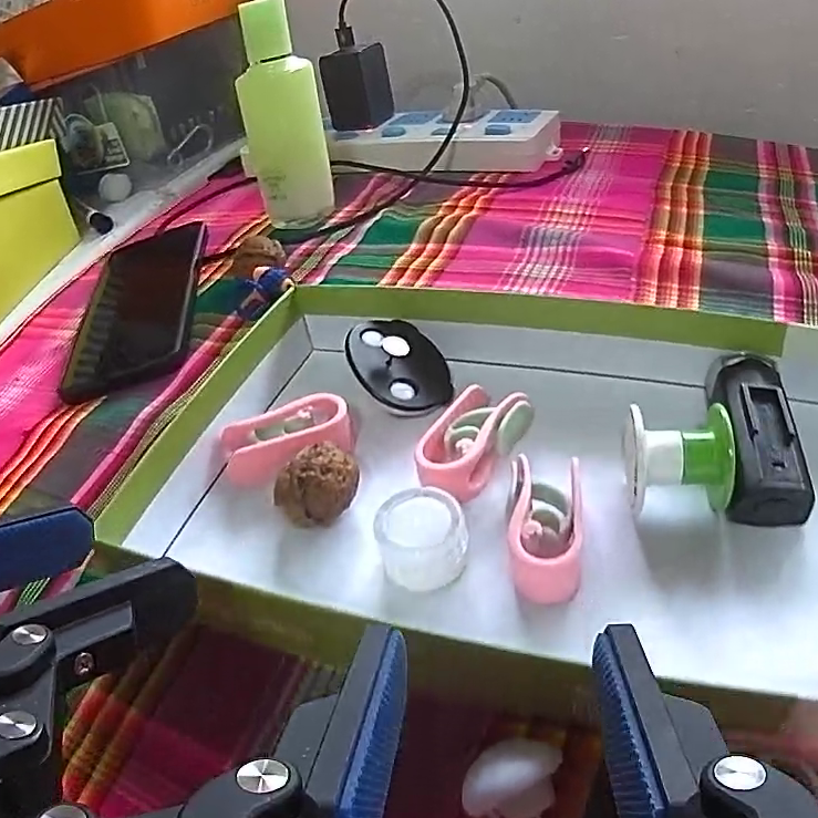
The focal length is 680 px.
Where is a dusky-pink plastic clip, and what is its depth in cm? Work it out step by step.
Position in the image: (456, 458)
Opposite edges: (439, 415), (499, 460)
Size in the image = √((499 - 439)² + (460 - 415)²) = 75 px
Physical size ≈ 2.6 cm
Distance from the camera = focal length × physical size / size in the image = 680 × 2.6 / 75 = 23.6 cm
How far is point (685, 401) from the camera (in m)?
0.252
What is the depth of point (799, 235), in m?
0.347
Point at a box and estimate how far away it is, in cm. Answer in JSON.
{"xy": [807, 633], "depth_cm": 17.9}
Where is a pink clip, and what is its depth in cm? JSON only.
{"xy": [260, 444], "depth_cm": 23.3}
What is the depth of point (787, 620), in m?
0.183
